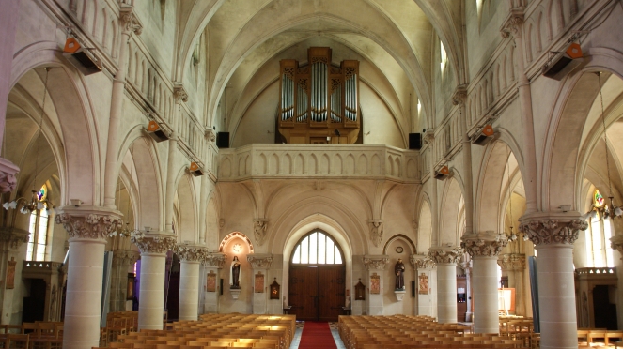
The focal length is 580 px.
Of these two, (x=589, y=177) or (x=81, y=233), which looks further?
(x=589, y=177)

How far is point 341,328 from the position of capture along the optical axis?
72.5ft

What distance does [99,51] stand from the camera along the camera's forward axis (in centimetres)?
1237

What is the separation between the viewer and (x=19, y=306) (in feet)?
71.5

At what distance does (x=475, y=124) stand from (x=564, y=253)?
6092 millimetres

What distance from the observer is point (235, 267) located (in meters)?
28.0

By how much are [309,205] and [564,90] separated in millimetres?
17464

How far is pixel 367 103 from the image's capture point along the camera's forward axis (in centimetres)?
3054

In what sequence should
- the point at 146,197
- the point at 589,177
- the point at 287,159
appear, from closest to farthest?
the point at 146,197 → the point at 589,177 → the point at 287,159

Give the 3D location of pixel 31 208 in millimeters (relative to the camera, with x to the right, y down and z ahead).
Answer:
(-6711, 822, 13724)

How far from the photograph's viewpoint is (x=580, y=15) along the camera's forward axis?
10949 mm

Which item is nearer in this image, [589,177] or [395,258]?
[589,177]

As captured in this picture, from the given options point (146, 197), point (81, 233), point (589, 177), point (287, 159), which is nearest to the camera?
point (81, 233)

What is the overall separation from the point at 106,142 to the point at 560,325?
1078 centimetres

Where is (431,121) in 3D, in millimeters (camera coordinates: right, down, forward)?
(4966, -2192, 23826)

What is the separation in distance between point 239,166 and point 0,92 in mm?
19037

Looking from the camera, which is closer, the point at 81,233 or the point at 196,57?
the point at 81,233

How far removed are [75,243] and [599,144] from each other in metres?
17.5

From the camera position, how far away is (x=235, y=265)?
92.0 feet

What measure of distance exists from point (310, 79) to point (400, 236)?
8.96m

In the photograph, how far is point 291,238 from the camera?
32.9 m

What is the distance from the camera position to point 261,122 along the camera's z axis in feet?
99.6

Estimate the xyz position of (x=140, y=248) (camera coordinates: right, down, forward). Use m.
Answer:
(-5.19, 2.24, 17.41)
